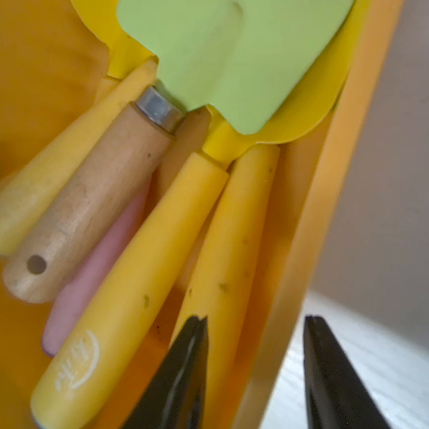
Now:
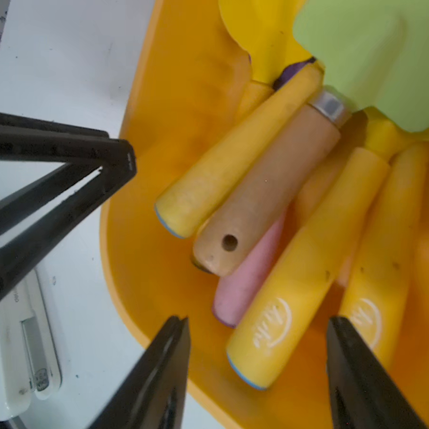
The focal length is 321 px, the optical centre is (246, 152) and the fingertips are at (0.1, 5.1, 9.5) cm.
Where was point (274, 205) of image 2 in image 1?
[89, 219]
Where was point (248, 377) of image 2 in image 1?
[45, 425]
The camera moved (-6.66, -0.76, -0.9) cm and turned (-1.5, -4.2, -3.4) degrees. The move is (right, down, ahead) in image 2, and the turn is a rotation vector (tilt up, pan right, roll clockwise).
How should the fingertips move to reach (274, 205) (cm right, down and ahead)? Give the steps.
Match in image 1: (89, 219)
Lens distortion: small
Without the rotation = (89, 219) rotated by (1.5, 4.2, 3.4) degrees = (115, 200)
Shift in x = 115 - 274 = -159 px
Pixels from centre = 115 - 246 = -131 px
Depth = (focal length · move right - pixels from centre · move ahead) / shift = (321 · (-6.66) - (-131) · (-0.9)) / (-159) = (-2137.86 - 117.9) / (-159) = -2255.76 / (-159) = 14.2 cm
Right of the camera = (x - centre x) · depth / focal length = (274 - 246) · 14.2 / 321 = 1.2 cm
Down from the camera = (y - centre y) · depth / focal length = (205 - 152) · 14.2 / 321 = 2.3 cm
Offset = (right, down, depth) - fingertips = (1.2, 2.3, 14.2) - (0.1, 5.1, 9.5) = (1.1, -2.8, 4.7) cm
Would the fingertips close on that exact spot? no
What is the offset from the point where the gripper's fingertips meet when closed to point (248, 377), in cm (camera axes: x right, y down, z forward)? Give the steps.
Match in image 1: (45, 425)
Lens distortion: small
Without the rotation = (45, 425) rotated by (1.5, 4.2, 3.4) degrees = (66, 389)
Shift in x = 66 - 248 = -182 px
Pixels from centre = 66 - 246 = -180 px
Depth = (focal length · move right - pixels from centre · move ahead) / shift = (321 · (-6.66) - (-180) · (-0.9)) / (-182) = (-2137.86 - 162) / (-182) = -2299.86 / (-182) = 12.6 cm
Right of the camera ≈ 0.1 cm
Down from the camera ≈ 8.3 cm
Offset = (right, down, depth) - fingertips = (0.1, 8.3, 12.6) - (0.1, 5.1, 9.5) = (0.0, 3.2, 3.1) cm
Would the fingertips close on that exact spot? no
